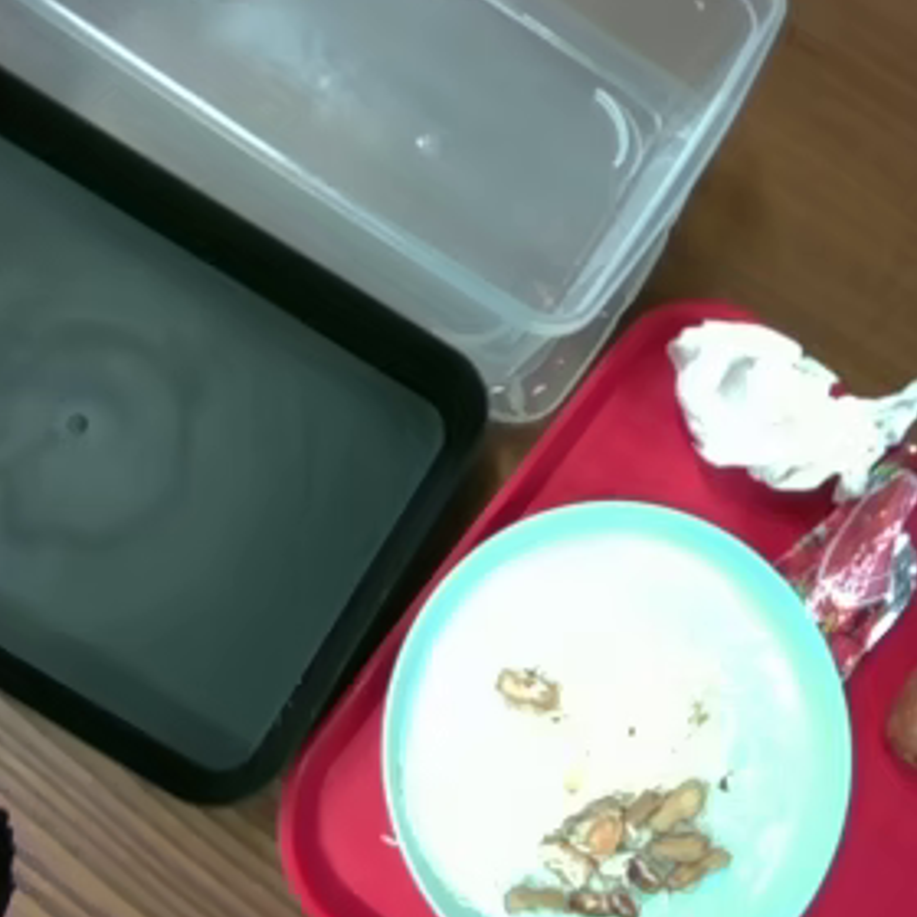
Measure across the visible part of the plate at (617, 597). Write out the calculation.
Physical size ≈ 18.3 cm
Opposite edges: (384, 754), (849, 754)
Size in pixels = 849 - 384 = 465 px
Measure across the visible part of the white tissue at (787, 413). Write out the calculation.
Physical size ≈ 9.0 cm
Opposite edges: (680, 378), (891, 448)
Size in pixels = sqrt((891 - 680)^2 + (448 - 378)^2) = 222 px
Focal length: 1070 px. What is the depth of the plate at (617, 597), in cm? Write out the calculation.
Distance = focal length * physical size / size in pixels = 1070 * 18.3 / 465 = 42.1 cm
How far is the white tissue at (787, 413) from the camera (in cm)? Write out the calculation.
Distance = focal length * physical size / size in pixels = 1070 * 9.0 / 222 = 43.4 cm
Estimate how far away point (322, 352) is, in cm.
43.6
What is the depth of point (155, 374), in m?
0.42
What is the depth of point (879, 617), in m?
0.45
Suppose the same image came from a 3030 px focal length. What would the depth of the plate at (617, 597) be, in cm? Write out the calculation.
Distance = focal length * physical size / size in pixels = 3030 * 18.3 / 465 = 119.2 cm
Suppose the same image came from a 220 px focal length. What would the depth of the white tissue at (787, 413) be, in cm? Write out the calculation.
Distance = focal length * physical size / size in pixels = 220 * 9.0 / 222 = 8.9 cm
